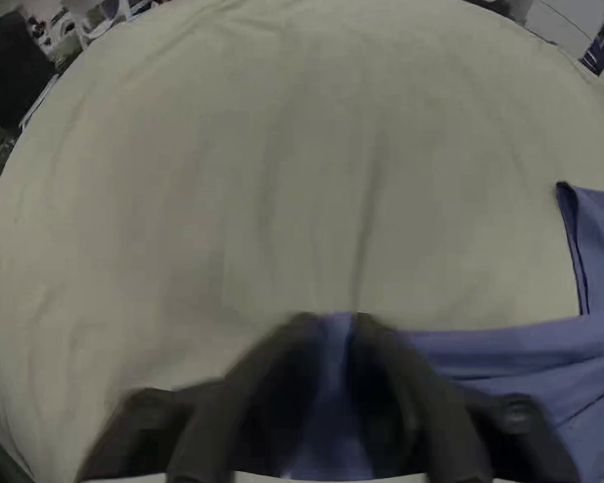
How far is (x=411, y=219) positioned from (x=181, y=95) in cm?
20.7

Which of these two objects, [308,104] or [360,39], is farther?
[360,39]

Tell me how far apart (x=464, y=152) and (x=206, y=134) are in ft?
0.58

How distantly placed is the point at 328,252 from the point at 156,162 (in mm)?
134

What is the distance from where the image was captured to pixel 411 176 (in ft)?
0.40

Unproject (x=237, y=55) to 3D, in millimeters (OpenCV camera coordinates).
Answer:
(-69, -176, 176)

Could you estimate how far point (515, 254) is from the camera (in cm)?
10.1

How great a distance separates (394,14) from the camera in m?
0.20

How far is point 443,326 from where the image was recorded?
0.10 meters

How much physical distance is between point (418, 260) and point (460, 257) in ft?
0.08

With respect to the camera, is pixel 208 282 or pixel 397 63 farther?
pixel 397 63

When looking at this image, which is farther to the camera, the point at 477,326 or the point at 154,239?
the point at 154,239

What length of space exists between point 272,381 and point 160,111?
212 mm

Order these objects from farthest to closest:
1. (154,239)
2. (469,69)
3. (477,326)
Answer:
(469,69) → (154,239) → (477,326)

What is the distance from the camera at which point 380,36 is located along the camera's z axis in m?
0.17

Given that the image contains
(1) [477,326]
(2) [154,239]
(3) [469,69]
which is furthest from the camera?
(3) [469,69]

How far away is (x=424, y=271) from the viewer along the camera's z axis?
0.11 m

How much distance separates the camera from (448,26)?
7.48 inches

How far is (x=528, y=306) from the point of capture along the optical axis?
0.09 metres

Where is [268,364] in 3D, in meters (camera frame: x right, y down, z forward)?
(-0.012, 0.042, 0.075)

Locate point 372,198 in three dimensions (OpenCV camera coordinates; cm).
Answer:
(3.7, -2.3, 11.9)

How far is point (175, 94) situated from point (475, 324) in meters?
0.28

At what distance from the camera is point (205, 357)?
0.10 m
